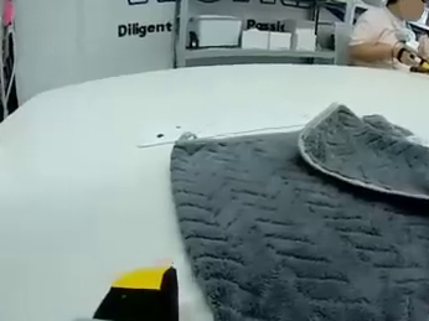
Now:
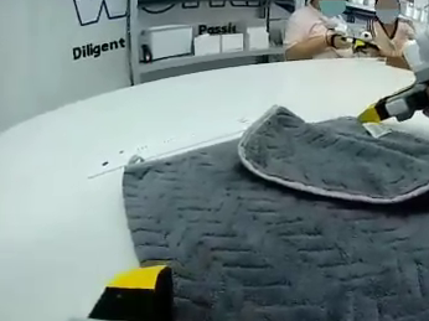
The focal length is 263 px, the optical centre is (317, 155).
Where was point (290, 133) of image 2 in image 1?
[350, 132]
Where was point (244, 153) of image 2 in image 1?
[304, 145]
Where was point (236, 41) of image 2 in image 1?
[283, 40]
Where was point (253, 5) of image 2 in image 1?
[303, 6]
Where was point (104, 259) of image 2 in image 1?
[141, 231]
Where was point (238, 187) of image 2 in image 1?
[296, 178]
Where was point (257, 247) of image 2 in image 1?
[313, 239]
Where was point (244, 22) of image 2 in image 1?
[293, 23]
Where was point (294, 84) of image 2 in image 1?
[344, 88]
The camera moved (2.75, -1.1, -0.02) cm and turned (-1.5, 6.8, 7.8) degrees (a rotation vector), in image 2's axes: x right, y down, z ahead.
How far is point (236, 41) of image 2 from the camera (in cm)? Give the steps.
Match in image 1: (283, 40)
Lens distortion: too large to triangulate
Depth ~ 221.6 cm
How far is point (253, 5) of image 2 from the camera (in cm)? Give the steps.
Match in image 1: (303, 6)
Lens distortion: too large to triangulate
Depth ~ 252.0 cm
